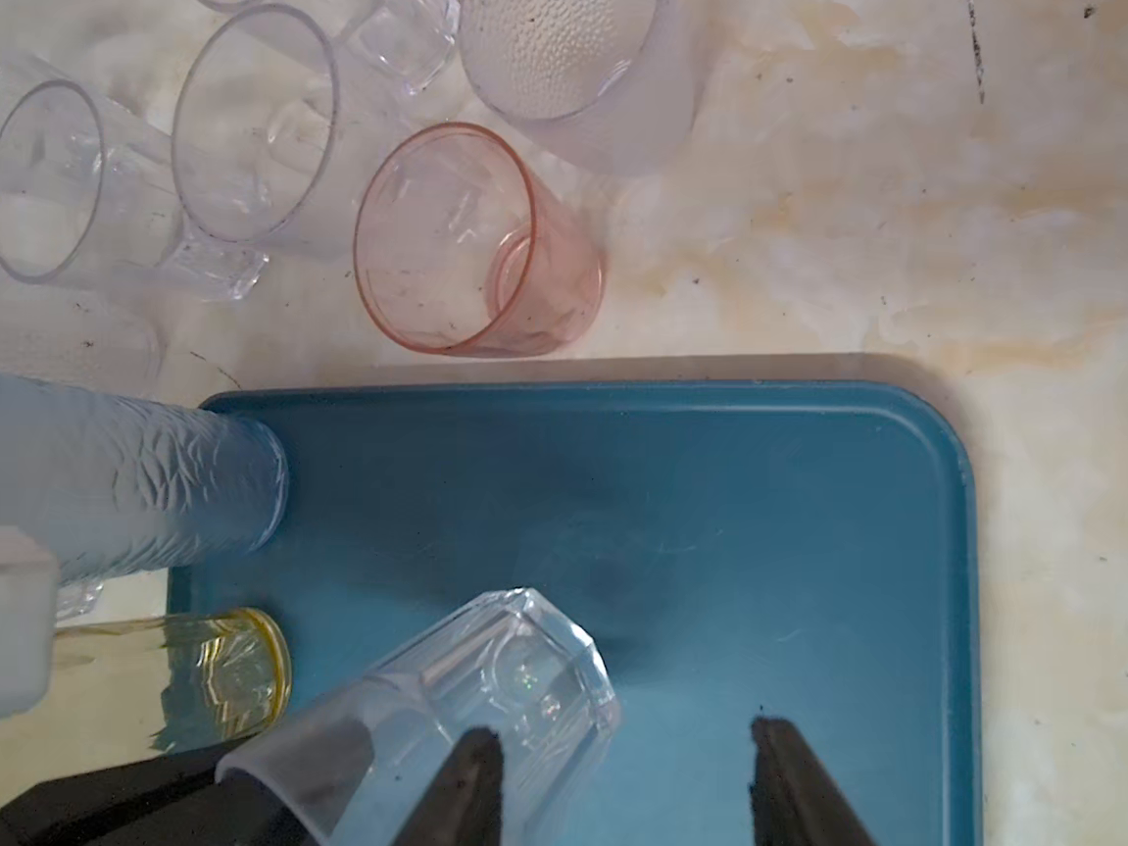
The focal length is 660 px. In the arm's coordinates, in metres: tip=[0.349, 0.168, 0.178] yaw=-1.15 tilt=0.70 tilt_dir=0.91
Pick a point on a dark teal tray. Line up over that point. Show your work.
Dark teal tray: at (741, 525)
Where the gripper would land: (782, 616)
Error right in the picture: about -0.015 m
Error up in the picture: about 0.031 m
Picture right, in the arm's axes = (cos(yaw), sin(yaw)) = (cos(-1.15), sin(-1.15)) = (0.408, -0.913)
Picture up, in the arm's axes = (-sin(yaw), cos(yaw)) = (0.913, 0.408)
Move = error right * picture right + error up * picture up = -0.015 * (0.408, -0.913) + 0.031 * (0.913, 0.408) = (0.022, 0.026) m
Goal = tip + move = (0.349, 0.168) + (0.022, 0.026) = (0.371, 0.194) m
Length of the move = sqrt(0.022^2 + 0.026^2) = 0.034 m
Lined up before the move (within 0.02 m)? 0.034 >= 0.02, so no
